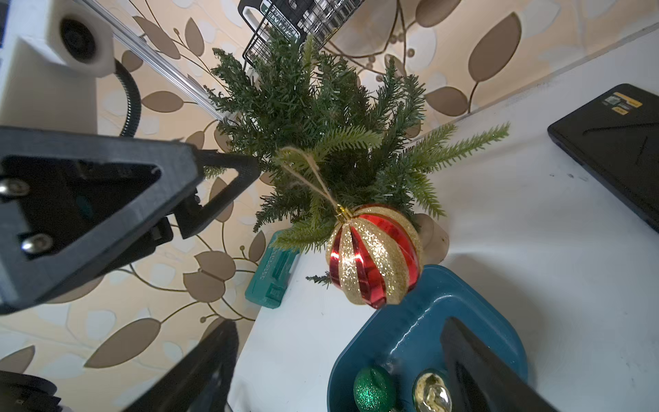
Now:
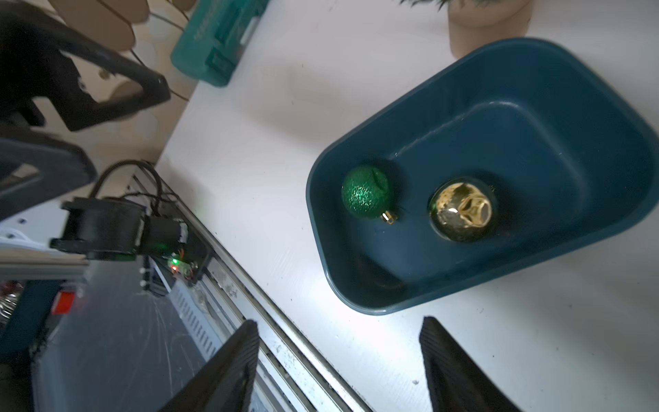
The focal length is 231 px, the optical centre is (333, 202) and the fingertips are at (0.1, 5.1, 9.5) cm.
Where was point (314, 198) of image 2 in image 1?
[333, 403]
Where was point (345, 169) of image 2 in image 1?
[355, 372]
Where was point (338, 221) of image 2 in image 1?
out of view
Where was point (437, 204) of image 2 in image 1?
[416, 395]
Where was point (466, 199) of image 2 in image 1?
[429, 390]
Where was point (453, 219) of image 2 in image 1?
[425, 411]
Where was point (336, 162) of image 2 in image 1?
[348, 366]
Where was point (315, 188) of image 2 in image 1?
[333, 393]
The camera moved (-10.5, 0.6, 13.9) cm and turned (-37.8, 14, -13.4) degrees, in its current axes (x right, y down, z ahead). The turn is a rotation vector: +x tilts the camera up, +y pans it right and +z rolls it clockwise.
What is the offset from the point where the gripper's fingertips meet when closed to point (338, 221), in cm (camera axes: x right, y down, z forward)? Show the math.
Same point in image 1: out of view, so can't triangulate
Depth ≈ 29.4 cm
Right of the camera = (x - centre x) * depth / focal length = (338 - 333) * 29.4 / 231 = 0.6 cm
Down from the camera = (y - centre y) * depth / focal length = (221 - 202) * 29.4 / 231 = 2.4 cm
From the fingertips = (right, down, depth) - fingertips = (0.6, 2.4, 29.4) - (0.1, 5.1, 9.5) = (0.5, -2.7, 19.9) cm
Between the fingers? no
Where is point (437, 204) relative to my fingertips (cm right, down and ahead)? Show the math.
Same point in image 1: (416, 395)
Lens distortion: small
Corrected for the turn = (416, 395) rotated by (37.8, -14, 13.4) degrees = (324, 212)
Disparity in x = 324 - 437 = -113 px
Pixels from centre = 324 - 333 = -9 px
Depth = (focal length * move right - pixels from centre * move ahead) / disparity = (231 * (-10.5) - (-9) * 13.9) / (-113) = (-2425.5 - (-125.1)) / (-113) = -2300.4 / (-113) = 20.4 cm
Right of the camera = (x - centre x) * depth / focal length = (437 - 333) * 20.4 / 231 = 9.2 cm
Down from the camera = (y - centre y) * depth / focal length = (204 - 202) * 20.4 / 231 = 0.2 cm
From the fingertips = (right, down, depth) - fingertips = (9.2, 0.2, 20.4) - (0.1, 5.1, 9.5) = (9.1, -4.9, 10.9) cm
Between the fingers? no
